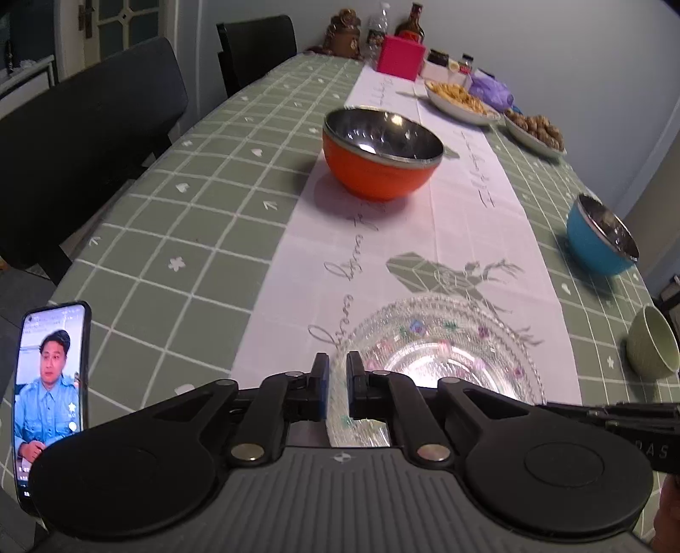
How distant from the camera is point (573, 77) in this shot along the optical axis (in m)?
0.782

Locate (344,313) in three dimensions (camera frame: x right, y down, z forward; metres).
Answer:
(0.003, 0.021, 0.237)

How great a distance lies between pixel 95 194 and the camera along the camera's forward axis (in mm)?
334

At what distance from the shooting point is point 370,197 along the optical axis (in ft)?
1.048

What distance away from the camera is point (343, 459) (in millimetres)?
59

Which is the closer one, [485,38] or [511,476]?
[511,476]

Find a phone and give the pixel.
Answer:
[51, 383]

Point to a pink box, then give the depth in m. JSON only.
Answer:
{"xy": [400, 58], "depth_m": 0.718}

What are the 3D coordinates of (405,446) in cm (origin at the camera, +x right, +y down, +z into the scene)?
(1.4, 3.6, 6.3)

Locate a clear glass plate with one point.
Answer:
[441,349]

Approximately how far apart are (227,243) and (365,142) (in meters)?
0.192

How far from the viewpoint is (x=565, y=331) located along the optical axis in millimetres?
271

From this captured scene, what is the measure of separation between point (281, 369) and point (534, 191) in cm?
51.3

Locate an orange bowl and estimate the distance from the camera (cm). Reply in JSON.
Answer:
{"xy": [380, 155], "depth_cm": 26.2}

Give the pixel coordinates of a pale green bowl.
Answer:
[652, 343]

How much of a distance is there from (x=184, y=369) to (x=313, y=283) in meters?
0.118

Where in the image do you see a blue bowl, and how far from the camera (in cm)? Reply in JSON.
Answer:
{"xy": [601, 240], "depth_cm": 29.4}

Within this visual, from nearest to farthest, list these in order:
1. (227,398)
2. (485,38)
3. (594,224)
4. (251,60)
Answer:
(227,398) → (594,224) → (251,60) → (485,38)

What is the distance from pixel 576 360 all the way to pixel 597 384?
39 millimetres

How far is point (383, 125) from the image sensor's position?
33.4cm

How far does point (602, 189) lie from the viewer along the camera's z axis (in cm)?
111.6

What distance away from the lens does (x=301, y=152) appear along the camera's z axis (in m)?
0.374

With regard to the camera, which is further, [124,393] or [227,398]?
[124,393]
